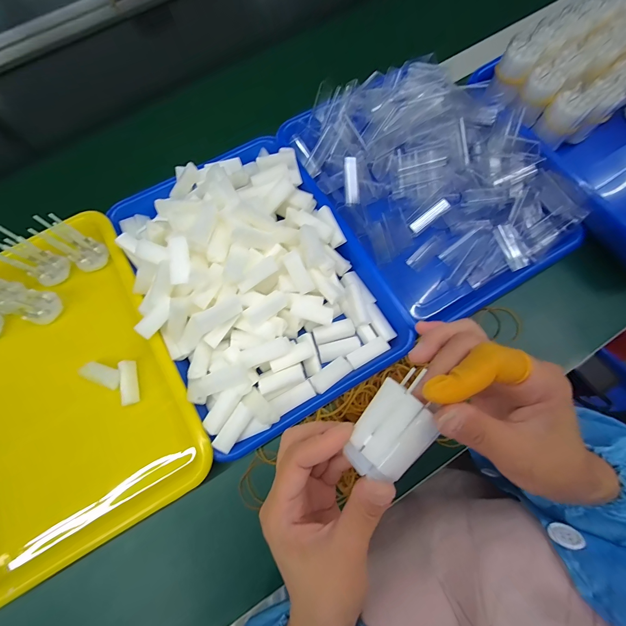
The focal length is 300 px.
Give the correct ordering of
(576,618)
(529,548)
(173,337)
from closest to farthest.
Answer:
(576,618)
(529,548)
(173,337)

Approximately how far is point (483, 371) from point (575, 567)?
15.3cm

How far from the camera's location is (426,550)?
25.2 cm

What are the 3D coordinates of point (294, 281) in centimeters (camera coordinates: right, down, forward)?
(-2.0, -3.3, 32.2)

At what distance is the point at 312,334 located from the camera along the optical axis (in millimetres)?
337

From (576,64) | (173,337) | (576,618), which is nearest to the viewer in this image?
(576,618)

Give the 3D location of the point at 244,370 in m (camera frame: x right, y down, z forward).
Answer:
(-0.066, 0.055, 0.292)

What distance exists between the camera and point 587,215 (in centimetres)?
34.6

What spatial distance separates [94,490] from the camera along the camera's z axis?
0.390 m

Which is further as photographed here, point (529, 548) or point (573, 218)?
point (573, 218)

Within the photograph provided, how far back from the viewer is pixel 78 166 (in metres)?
1.277

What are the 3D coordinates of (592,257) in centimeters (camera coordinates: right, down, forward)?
(34.2, -6.8, 37.1)

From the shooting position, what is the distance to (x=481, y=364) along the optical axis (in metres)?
0.167

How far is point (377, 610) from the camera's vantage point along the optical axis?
21.7 centimetres

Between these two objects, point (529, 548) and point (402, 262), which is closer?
point (529, 548)

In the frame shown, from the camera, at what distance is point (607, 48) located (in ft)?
1.156

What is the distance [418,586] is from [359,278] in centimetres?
27.7

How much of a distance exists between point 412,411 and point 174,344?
24.6 cm

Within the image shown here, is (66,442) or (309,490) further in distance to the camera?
(66,442)

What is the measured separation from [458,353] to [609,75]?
16.30 inches

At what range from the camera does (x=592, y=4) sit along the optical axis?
377 millimetres

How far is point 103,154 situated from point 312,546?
1.691 meters

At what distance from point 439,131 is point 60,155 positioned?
1.482 m
